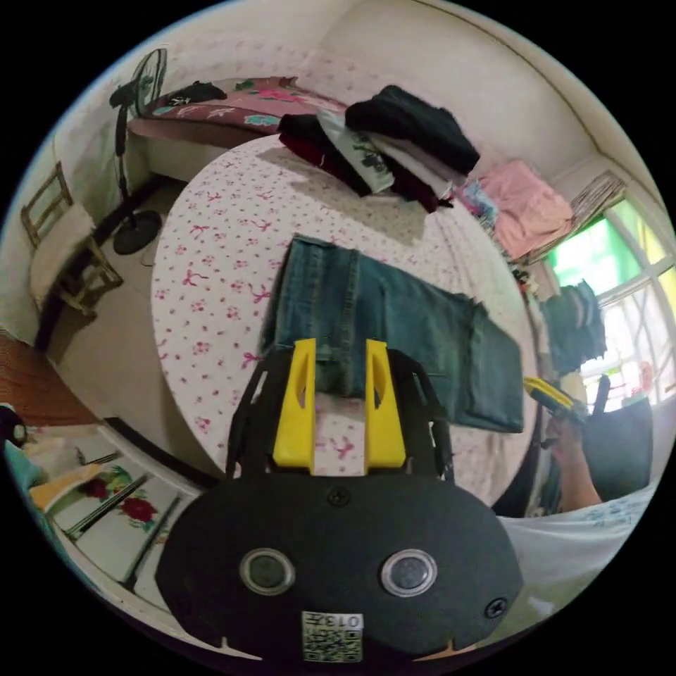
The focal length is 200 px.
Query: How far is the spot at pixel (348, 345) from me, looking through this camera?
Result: Approx. 26 cm
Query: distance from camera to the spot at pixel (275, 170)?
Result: Approx. 33 cm
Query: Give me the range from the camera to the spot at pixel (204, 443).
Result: Approx. 17 cm
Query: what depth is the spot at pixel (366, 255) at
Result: Approx. 33 cm
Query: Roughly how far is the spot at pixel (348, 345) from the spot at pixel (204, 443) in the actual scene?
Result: Approx. 21 cm
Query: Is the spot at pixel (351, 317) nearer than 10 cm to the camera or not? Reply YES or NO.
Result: NO
